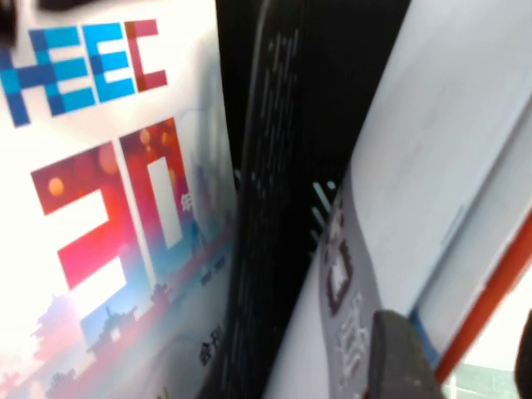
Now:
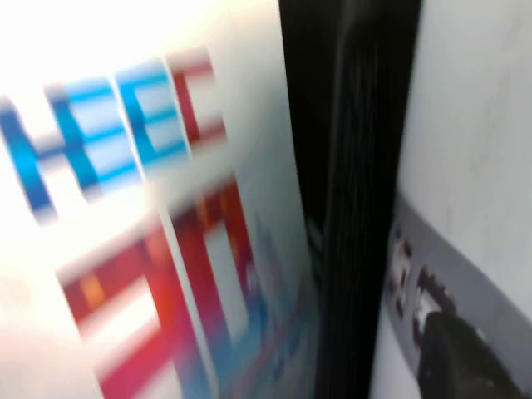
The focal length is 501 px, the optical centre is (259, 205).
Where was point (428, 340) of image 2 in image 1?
on the gripper
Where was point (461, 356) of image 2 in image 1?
on the gripper
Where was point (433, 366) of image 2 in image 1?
on the gripper
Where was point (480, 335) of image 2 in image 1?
on the gripper
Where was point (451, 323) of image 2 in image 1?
on the gripper
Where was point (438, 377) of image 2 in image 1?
on the gripper
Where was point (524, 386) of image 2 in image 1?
on the gripper
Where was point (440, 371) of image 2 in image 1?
on the gripper
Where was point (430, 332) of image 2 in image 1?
on the gripper
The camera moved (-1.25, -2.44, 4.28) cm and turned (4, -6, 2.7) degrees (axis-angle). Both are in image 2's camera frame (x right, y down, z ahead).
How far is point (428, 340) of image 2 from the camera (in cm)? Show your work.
In image 1: it moves with the camera, so can't triangulate
Depth ~ 11.0 cm
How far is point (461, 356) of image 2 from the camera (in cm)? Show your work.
In image 1: it moves with the camera, so can't triangulate
Depth ~ 9.0 cm
